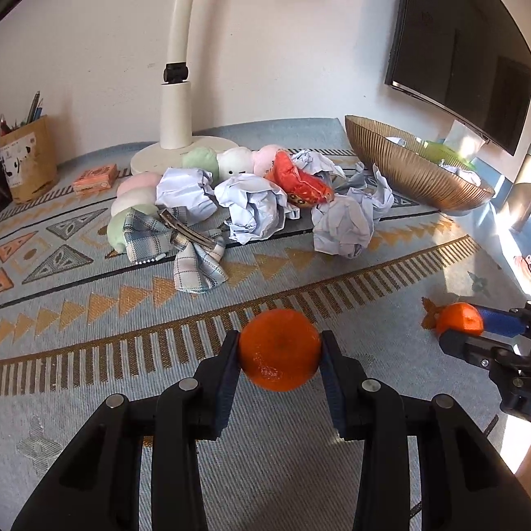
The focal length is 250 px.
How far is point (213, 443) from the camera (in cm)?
10.2
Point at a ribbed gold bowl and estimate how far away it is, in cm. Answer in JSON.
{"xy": [413, 176], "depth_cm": 24.9}
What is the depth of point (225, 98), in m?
0.351
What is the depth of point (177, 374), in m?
0.124
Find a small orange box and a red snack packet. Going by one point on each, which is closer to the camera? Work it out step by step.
Small orange box: pixel (96, 179), depth ~ 23.9 cm
Red snack packet: pixel (304, 190), depth ~ 17.5 cm
Depths: 17.5 < 23.9
Closer: red snack packet
